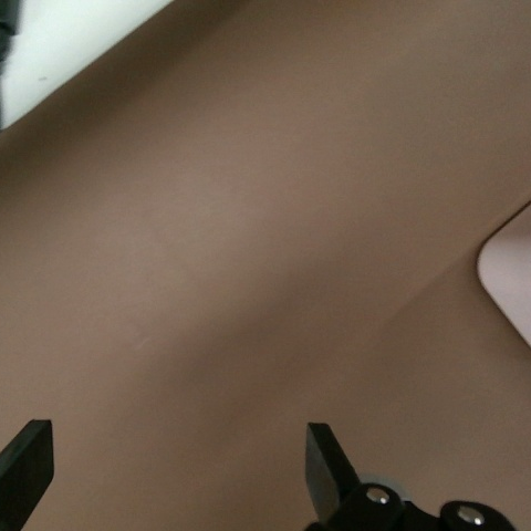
Is the gripper going to be short of the box at (527, 291) even after moving 20 cm in the direction it points?
a: Yes b: No
Answer:
a
How far left or right of the fingertips is the box at (527, 291)?
a: 32 cm right b: 32 cm left
Answer:
a
how far up or down should you move the gripper, in its own frame, to line up on the box at (527, 291)? No need to be exact.
Answer:
2 cm up
